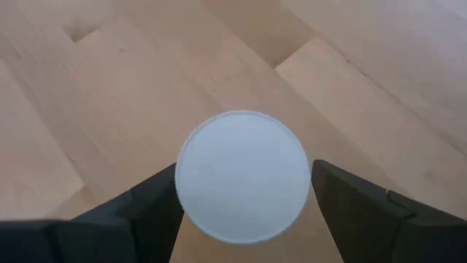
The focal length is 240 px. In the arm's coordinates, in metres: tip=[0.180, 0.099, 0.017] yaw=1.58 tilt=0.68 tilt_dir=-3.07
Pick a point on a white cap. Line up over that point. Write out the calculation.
White cap: pixel (243, 174)
Where the gripper would land: (256, 171)
Gap right in the image ~ -0.006 m
Gap up in the image ~ -0.006 m
Image right, in the arm's axes = (cos(yaw), sin(yaw)) = (cos(1.58), sin(1.58)) = (-0.009, 1.000)
Image up, in the arm's axes = (-sin(yaw), cos(yaw)) = (-1.000, -0.009)
Move = gap right * image right + gap up * image up = -0.006 * (-0.009, 1.000) + (-0.006) * (-1.000, -0.009) = (0.006, -0.006) m
New position = tip + move = (0.180, 0.099) + (0.006, -0.006) = (0.186, 0.093) m
Length of the move = sqrt(0.006**2 + (-0.006)**2) = 0.008 m
Lined up before moving (within 0.02 m)? 0.008 < 0.02, so yes
